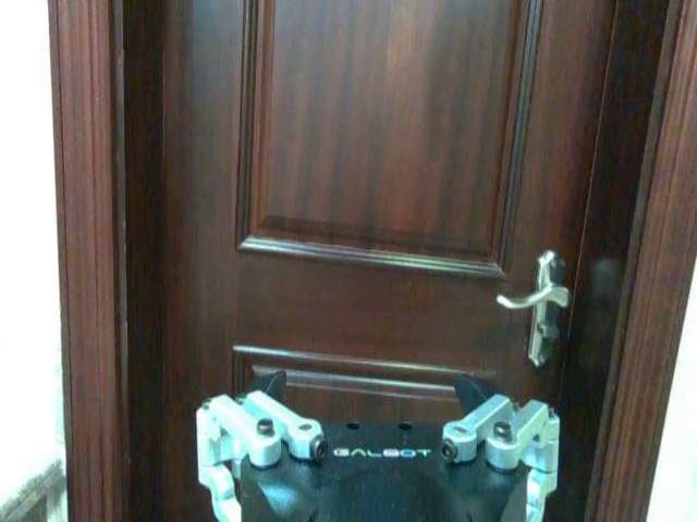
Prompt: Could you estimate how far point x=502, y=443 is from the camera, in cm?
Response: 12.7 centimeters

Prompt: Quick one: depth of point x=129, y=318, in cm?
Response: 48.8 centimeters

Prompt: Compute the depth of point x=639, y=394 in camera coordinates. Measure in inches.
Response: 18.9 inches

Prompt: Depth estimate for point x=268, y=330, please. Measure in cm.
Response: 58.1 centimeters

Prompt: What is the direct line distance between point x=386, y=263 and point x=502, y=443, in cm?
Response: 44.6 centimeters

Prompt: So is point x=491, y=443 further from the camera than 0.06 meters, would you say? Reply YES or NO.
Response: YES

